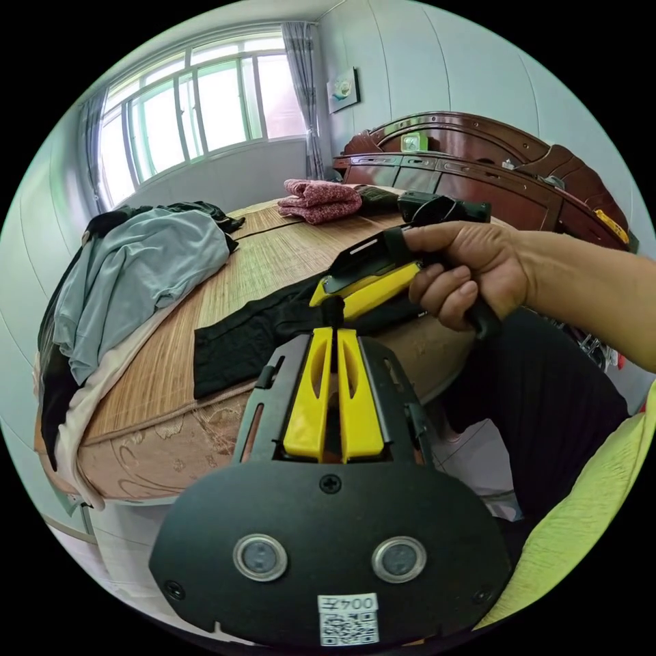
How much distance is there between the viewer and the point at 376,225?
0.722 metres

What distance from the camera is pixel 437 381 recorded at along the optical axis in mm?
354

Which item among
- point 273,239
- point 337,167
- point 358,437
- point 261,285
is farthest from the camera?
point 337,167

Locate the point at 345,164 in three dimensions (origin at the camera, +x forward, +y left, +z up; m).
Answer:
(1.488, -0.153, 1.709)

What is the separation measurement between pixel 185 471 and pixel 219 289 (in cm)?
44.4

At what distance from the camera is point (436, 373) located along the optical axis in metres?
0.333

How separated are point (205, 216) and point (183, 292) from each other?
14.37 inches

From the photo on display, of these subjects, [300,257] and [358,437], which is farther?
[300,257]

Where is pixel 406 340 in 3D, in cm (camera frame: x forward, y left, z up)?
(30.1, -12.4, -1.0)

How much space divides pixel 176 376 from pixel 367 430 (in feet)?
1.182

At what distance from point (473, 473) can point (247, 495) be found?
94.6 centimetres

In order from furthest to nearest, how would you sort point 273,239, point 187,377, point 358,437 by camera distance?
1. point 273,239
2. point 187,377
3. point 358,437

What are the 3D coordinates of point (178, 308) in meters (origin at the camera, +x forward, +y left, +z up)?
(0.439, 0.425, 0.072)

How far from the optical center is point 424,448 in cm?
6.0

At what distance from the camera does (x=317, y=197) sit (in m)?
0.679

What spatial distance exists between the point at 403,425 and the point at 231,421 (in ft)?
0.823

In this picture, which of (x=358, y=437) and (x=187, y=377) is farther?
(x=187, y=377)

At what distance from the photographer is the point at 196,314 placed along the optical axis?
0.402m

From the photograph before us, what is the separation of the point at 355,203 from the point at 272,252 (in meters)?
0.482

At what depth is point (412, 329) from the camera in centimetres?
30.9

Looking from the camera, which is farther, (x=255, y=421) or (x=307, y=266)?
(x=307, y=266)

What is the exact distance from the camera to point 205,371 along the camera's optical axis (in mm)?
270

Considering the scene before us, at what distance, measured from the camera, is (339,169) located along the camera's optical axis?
5.244ft
